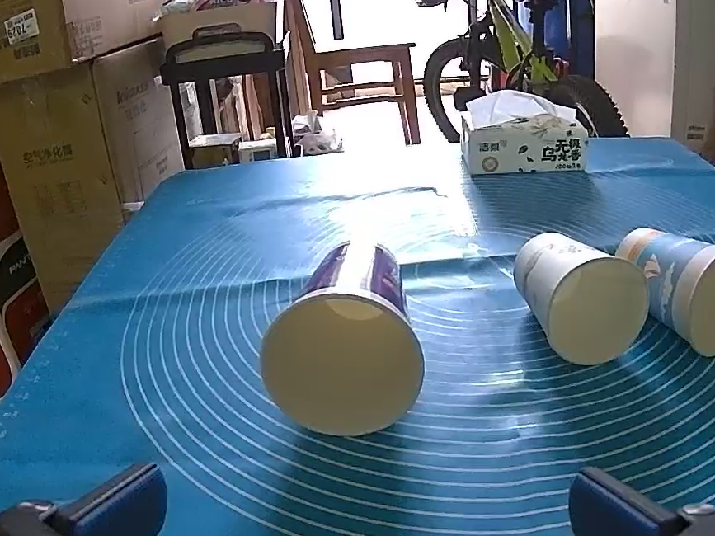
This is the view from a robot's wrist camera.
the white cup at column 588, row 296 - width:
6.3 cm
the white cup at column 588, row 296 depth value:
33.8 cm
